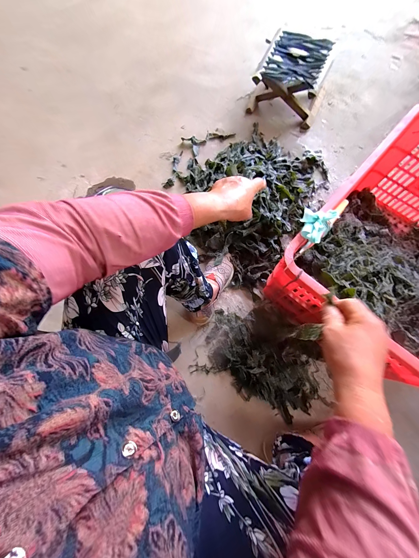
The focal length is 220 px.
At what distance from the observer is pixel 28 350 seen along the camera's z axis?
0.172 meters

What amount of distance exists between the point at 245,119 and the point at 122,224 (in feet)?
2.913

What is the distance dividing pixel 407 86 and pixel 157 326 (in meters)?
1.321

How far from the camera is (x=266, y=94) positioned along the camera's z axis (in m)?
0.825

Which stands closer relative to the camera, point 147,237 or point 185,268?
point 147,237

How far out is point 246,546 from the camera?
0.404 m

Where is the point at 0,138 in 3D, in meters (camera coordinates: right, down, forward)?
(-0.903, -0.606, 0.933)

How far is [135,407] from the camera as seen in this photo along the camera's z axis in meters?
0.223

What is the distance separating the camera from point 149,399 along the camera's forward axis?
0.243 meters

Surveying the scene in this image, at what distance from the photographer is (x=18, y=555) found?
107mm

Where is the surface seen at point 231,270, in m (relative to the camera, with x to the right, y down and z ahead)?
(0.069, -0.025, 0.663)

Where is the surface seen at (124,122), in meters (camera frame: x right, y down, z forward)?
(-0.363, -0.670, 0.922)

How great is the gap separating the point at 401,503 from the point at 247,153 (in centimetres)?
86.8

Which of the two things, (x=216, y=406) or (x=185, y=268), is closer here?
(x=185, y=268)

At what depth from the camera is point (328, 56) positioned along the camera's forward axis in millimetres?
739

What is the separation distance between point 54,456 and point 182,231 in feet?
0.814

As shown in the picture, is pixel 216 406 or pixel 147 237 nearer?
pixel 147 237

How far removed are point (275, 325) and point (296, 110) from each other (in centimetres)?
85.1

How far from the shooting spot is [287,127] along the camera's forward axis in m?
0.839

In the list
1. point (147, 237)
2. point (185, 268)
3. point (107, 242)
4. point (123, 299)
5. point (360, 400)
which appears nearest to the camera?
point (360, 400)

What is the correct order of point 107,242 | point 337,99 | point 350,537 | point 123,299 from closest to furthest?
1. point 350,537
2. point 107,242
3. point 123,299
4. point 337,99

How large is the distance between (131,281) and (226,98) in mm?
943

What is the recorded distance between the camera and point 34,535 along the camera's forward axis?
117mm
